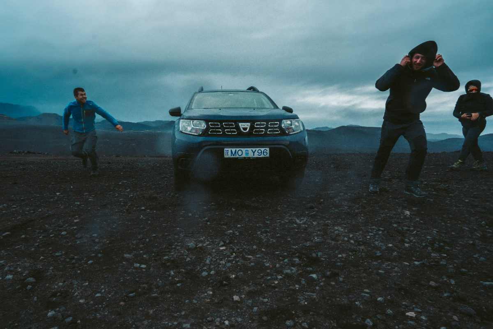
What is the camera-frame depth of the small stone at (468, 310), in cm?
178.9
